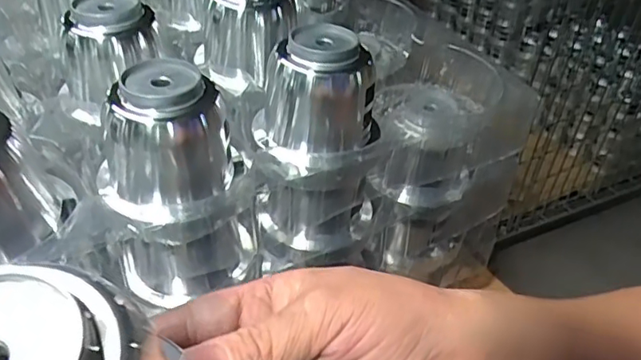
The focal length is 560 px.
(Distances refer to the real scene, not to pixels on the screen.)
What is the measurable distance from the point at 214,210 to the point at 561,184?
1763 mm

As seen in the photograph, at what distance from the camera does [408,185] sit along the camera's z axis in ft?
1.469

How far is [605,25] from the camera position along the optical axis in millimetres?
2008

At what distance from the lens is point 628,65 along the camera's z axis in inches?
69.10

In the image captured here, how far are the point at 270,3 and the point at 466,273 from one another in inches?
13.51

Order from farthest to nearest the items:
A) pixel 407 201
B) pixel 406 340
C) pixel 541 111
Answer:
pixel 541 111, pixel 407 201, pixel 406 340

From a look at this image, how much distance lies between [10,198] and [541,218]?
1826 millimetres

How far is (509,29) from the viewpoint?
2.662 meters

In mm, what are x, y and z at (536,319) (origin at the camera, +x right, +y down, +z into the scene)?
(92, 60, 239)

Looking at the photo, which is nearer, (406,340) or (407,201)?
(406,340)

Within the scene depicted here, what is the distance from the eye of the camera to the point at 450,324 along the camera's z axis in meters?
0.211

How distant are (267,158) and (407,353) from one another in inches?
8.02

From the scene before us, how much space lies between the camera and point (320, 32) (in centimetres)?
37.5

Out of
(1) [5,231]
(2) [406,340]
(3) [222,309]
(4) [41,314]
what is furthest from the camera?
(1) [5,231]

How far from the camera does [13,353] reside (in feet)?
0.411

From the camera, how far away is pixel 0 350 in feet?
0.412

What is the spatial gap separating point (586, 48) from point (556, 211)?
55.9cm

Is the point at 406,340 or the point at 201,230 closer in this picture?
the point at 406,340

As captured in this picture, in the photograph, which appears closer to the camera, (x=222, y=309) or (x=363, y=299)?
(x=363, y=299)

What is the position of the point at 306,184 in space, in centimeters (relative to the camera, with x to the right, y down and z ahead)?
(-0.9, 0.3, 37.7)

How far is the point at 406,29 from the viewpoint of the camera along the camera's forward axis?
55.8cm

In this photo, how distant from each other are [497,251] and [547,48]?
101.8cm

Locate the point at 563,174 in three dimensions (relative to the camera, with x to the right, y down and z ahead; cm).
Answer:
(79.9, -1.7, 183.7)
